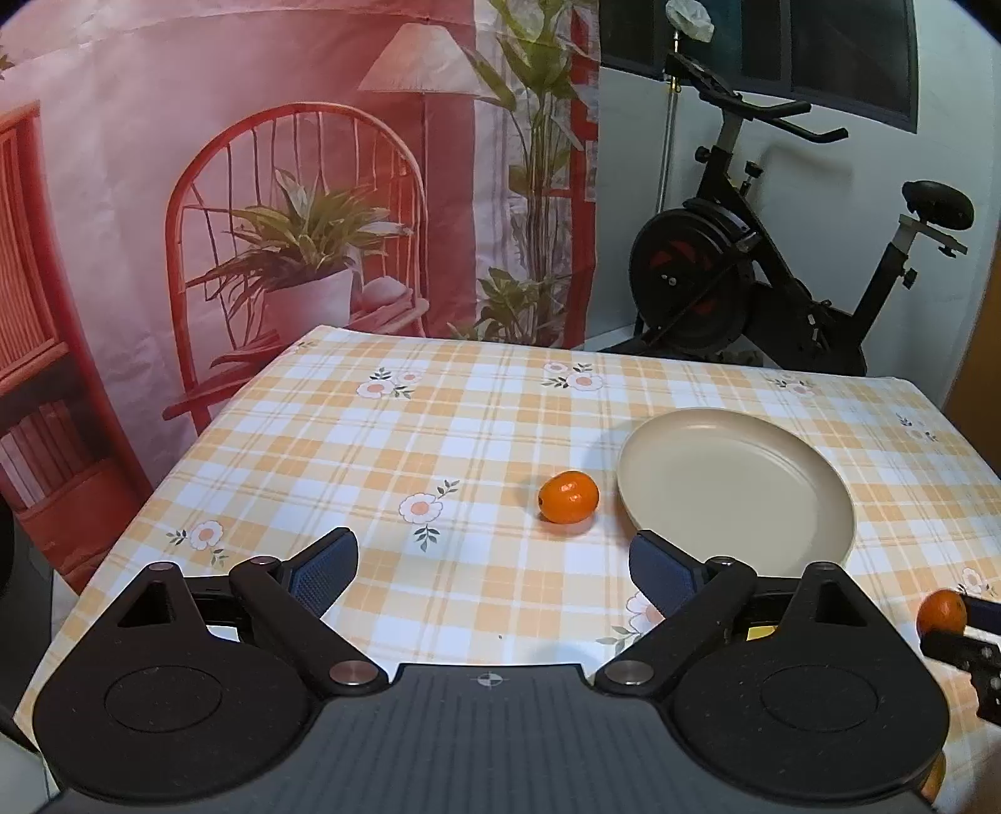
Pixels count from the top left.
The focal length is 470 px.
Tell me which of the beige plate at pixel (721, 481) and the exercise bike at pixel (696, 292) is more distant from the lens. The exercise bike
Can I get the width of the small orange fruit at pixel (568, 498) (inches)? About 1.7 inches
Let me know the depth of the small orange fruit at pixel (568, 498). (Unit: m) About 0.302 meters
